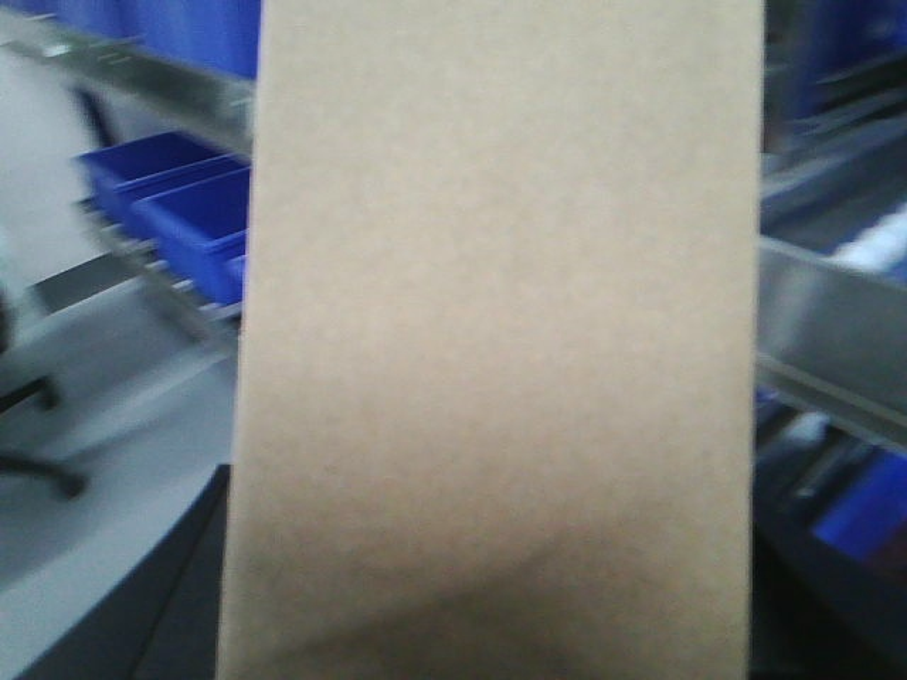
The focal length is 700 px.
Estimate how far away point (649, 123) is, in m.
0.08
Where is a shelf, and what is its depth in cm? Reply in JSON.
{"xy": [836, 342], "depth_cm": 43.8}
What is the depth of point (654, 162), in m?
0.08
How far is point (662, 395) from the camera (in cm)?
8.0
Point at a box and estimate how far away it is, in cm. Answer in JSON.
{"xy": [489, 326], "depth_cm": 8.0}
